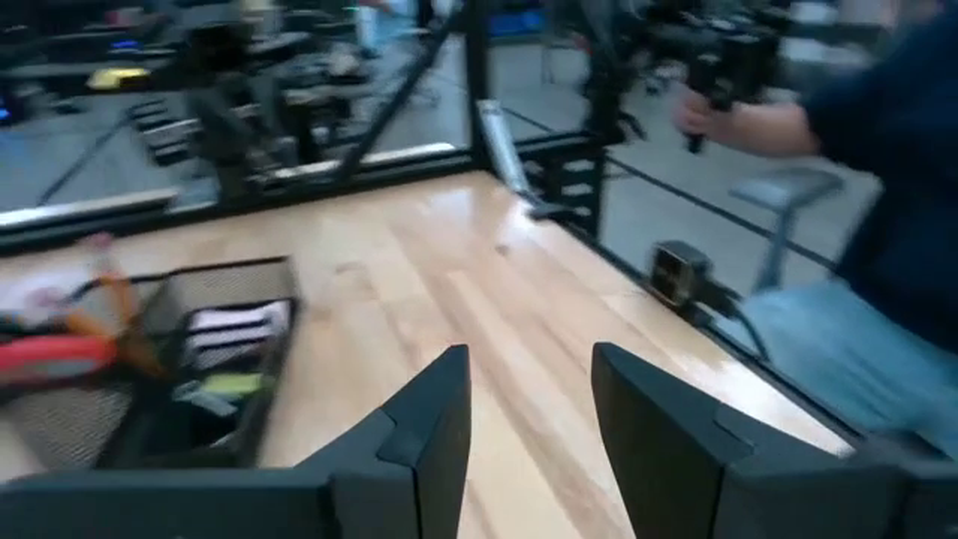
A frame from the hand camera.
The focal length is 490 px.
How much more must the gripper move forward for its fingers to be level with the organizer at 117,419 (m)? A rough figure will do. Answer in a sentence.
Along where the gripper points, the separation between its tips and the organizer at 117,419 is 0.16 m.
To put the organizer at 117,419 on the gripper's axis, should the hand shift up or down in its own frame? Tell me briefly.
It's down.
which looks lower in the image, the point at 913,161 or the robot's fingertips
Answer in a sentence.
In the image, the robot's fingertips appear lower than the point at 913,161.
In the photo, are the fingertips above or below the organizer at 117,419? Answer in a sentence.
In the photo, the fingertips are above the organizer at 117,419.
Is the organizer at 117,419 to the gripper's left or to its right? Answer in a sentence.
To grasp the organizer at 117,419, the jaws have to slide left.
